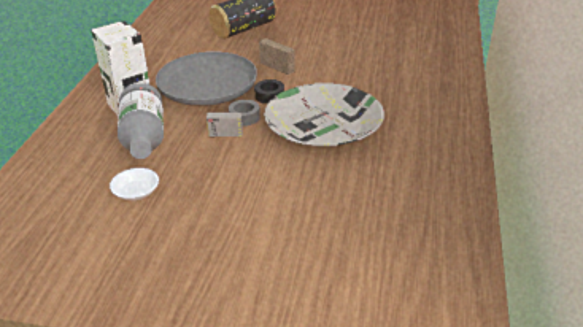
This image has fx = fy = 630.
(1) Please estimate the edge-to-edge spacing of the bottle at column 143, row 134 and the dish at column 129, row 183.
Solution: ~1.8 centimetres
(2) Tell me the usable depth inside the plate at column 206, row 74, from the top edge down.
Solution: ~1.7 centimetres
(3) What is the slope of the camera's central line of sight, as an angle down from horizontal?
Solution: ~36°
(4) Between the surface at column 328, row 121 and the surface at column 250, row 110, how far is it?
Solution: ~12.7 centimetres
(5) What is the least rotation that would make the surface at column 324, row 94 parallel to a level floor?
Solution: ~37°
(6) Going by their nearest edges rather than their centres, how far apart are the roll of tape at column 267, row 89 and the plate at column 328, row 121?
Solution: ~1.3 centimetres
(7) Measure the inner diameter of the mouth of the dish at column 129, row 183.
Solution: ~6.0 centimetres
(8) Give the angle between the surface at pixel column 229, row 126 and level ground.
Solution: ~88°
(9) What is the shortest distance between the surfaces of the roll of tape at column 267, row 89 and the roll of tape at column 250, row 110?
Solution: ~2.6 centimetres
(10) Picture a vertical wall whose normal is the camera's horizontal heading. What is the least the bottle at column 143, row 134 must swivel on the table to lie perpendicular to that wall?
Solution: ~10°
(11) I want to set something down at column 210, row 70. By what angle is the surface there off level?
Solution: ~1°
